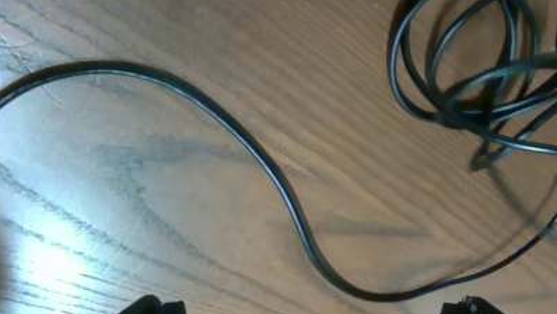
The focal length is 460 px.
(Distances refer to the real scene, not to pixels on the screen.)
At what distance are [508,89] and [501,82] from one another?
11mm

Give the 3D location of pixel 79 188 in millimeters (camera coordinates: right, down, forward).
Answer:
(-95, 15, 225)

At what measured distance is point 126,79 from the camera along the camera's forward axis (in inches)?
8.36

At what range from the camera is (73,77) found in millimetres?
205

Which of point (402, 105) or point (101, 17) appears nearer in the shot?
point (101, 17)

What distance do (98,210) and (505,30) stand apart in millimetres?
256

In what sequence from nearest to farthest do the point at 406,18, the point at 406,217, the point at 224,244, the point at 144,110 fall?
the point at 144,110, the point at 406,18, the point at 224,244, the point at 406,217

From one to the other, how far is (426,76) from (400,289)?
0.16 m

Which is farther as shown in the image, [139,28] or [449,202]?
[449,202]

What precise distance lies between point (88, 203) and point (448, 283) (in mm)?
266

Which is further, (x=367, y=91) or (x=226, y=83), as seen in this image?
(x=367, y=91)

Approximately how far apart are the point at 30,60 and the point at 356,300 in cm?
24.6

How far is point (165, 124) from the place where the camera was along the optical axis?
0.743ft

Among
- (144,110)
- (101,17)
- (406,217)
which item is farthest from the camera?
(406,217)

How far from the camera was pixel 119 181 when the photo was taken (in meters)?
0.23

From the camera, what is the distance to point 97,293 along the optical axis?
25.0cm

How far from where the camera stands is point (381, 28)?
0.802 feet

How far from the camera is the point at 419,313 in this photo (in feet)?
1.15

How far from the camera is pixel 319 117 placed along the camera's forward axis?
25.3 centimetres

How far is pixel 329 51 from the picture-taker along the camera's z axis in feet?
0.79

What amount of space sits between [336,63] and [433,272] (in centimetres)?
18.8

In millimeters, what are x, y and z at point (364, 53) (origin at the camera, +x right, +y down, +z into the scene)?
(47, -56, 246)

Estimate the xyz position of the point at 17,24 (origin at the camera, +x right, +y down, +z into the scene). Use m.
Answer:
(-0.105, -0.053, 0.191)
